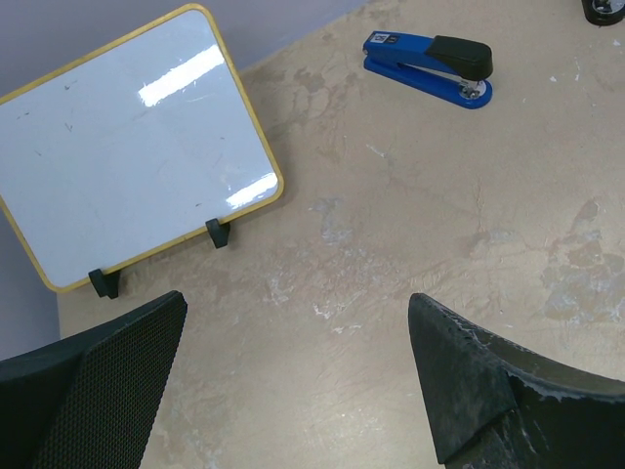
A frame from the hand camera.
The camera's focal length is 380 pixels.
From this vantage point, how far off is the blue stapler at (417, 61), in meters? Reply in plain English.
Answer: Looks like 0.401 meters.
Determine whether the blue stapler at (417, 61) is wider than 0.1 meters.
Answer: nope
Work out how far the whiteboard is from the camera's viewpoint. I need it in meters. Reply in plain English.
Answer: 0.399 meters.
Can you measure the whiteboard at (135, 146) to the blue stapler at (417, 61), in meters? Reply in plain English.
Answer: Around 0.313 meters.
